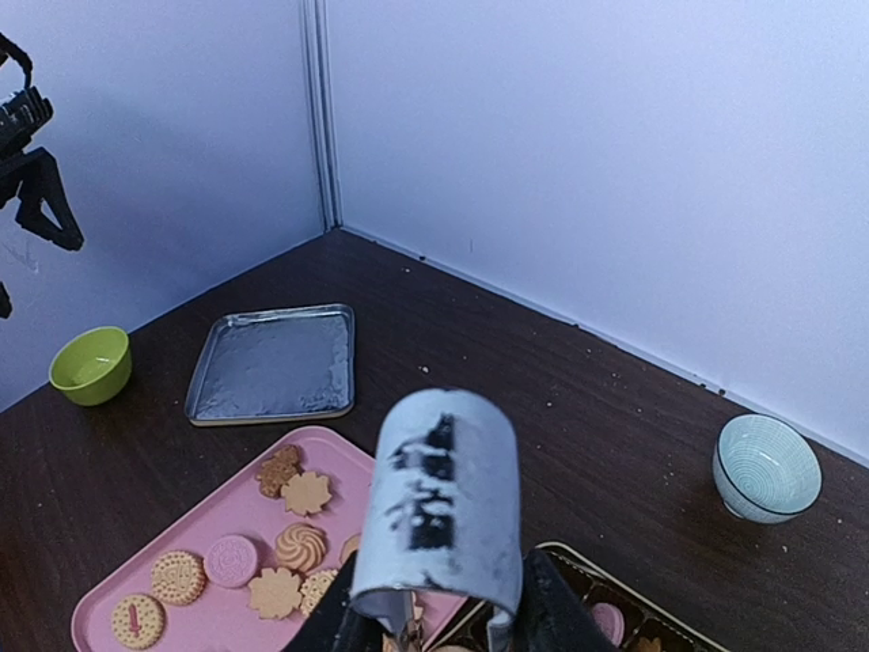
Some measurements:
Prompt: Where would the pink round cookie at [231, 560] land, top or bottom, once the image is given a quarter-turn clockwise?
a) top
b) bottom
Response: a

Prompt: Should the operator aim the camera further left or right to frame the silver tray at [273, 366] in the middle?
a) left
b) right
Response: a

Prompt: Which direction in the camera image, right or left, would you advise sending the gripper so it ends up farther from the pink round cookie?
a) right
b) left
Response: a

